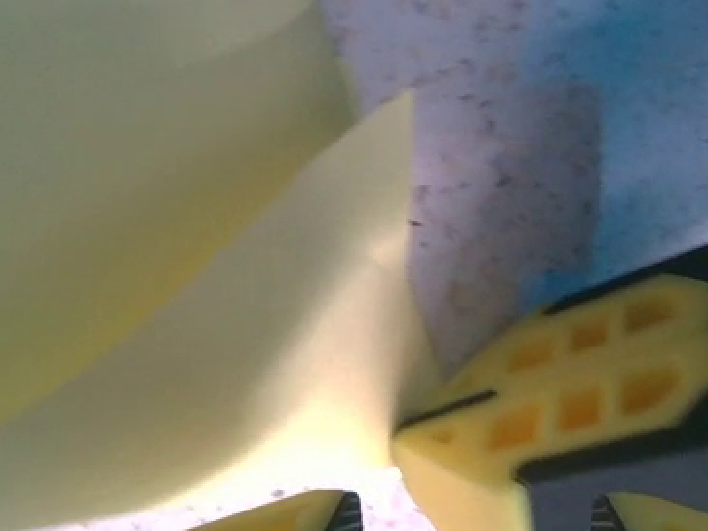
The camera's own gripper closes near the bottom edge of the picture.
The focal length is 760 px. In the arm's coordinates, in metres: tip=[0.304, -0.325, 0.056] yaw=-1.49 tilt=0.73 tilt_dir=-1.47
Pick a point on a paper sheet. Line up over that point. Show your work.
Paper sheet: at (274, 375)
Going straight down, the gripper lands at: (301, 373)
Error right in the picture ≈ -0.005 m
Error up in the picture ≈ 0.001 m
Picture right, in the arm's axes = (cos(yaw), sin(yaw)) = (cos(-1.49), sin(-1.49)) = (0.081, -0.997)
Picture up, in the arm's axes = (-sin(yaw), cos(yaw)) = (0.997, 0.081)
Move = error right * picture right + error up * picture up = -0.005 * (0.081, -0.997) + 0.001 * (0.997, 0.081) = (0.001, 0.005) m
New position = tip + move = (0.304, -0.325) + (0.001, 0.005) = (0.305, -0.320) m
Distance to move = sqrt(0.001^2 + 0.005^2) = 0.005 m
Lined up to begin with (within 0.02 m)? 0.005 < 0.02, so yes
